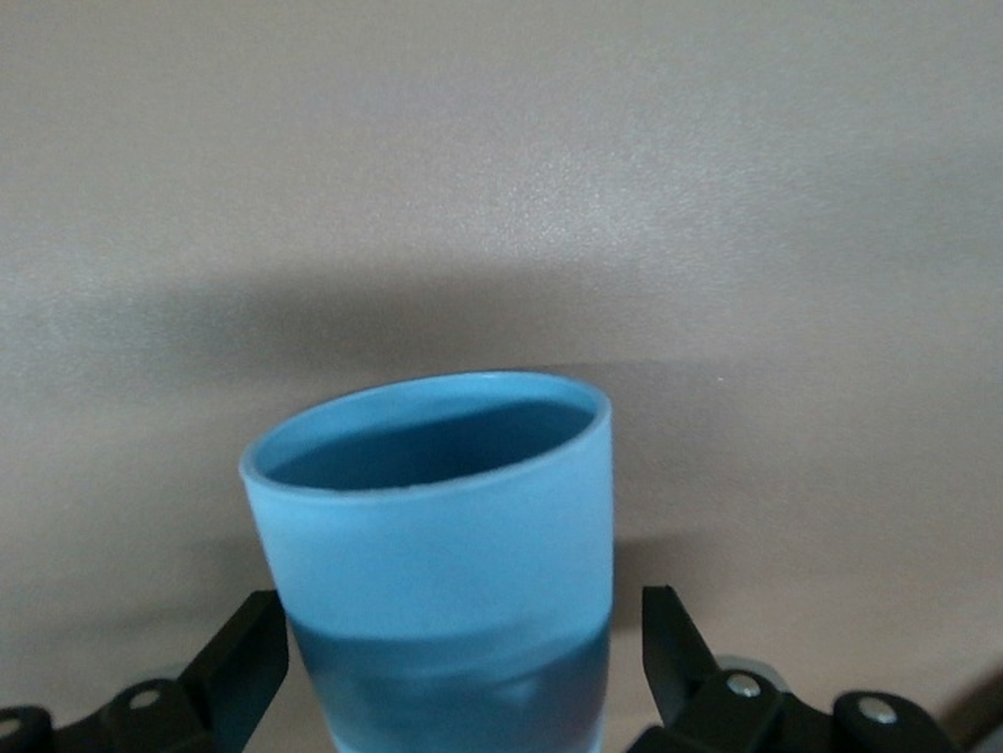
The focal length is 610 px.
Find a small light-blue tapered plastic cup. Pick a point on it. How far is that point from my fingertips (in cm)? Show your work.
Where the fingertips would meet: at (465, 600), depth ≈ 16.4 cm
Small light-blue tapered plastic cup: at (433, 513), depth ≈ 10.3 cm
Forward = object depth - fingertip depth = 10.3 - 16.4 = -6.1 cm
Right of the fingertips ≈ -0.1 cm
Down from the fingertips ≈ -3.7 cm
Straight-line distance = √(forward² + right² + down²) = √((-6.1)² + (-0.1)² + (-3.7)²) = 7.1 cm
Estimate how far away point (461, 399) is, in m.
0.160
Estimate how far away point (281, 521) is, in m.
0.112
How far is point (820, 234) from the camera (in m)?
0.156
